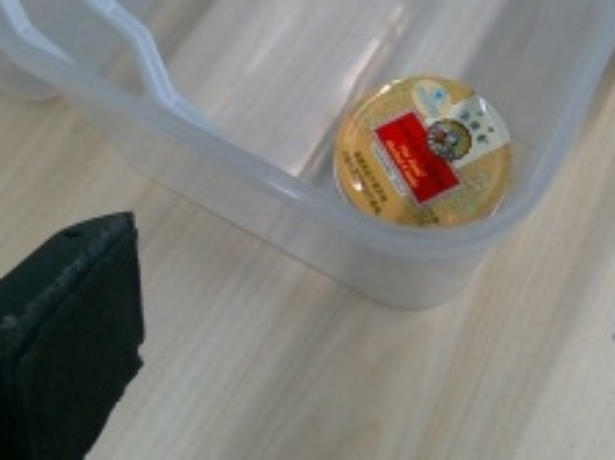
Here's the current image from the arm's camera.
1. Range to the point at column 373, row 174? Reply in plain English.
The depth of the point at column 373, row 174 is 23cm.
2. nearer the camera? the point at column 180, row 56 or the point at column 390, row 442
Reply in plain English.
Of the point at column 180, row 56 and the point at column 390, row 442, the one in front from the camera's view is the point at column 390, row 442.
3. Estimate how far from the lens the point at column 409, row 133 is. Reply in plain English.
The distance between the lens and the point at column 409, row 133 is 24cm.
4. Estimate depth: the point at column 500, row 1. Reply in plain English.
The point at column 500, row 1 has a depth from the camera of 29cm.
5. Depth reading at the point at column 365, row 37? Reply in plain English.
In camera coordinates, the point at column 365, row 37 has a depth of 29cm.
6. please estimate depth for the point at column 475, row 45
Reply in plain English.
The photo places the point at column 475, row 45 at a depth of 28cm.
